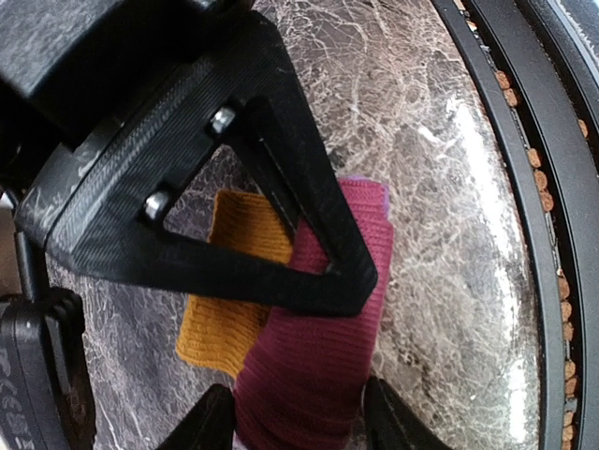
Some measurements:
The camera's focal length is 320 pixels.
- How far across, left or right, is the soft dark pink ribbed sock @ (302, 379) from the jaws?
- Right: 0.1 cm
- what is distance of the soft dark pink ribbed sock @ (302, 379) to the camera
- 8.8 cm
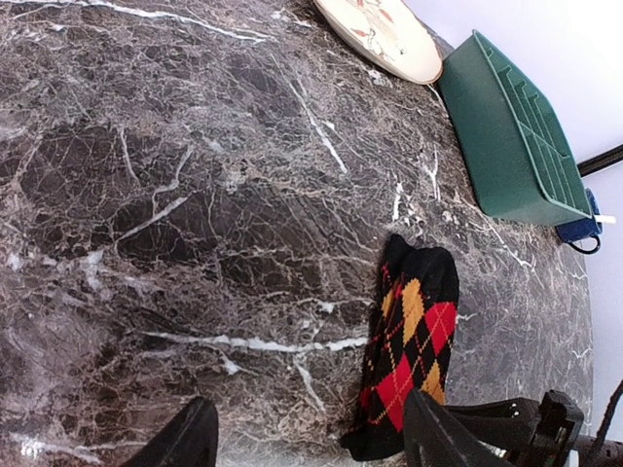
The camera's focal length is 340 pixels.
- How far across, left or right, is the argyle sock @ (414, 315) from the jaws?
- Right: 7.6 cm
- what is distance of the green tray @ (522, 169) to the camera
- 28.3 cm
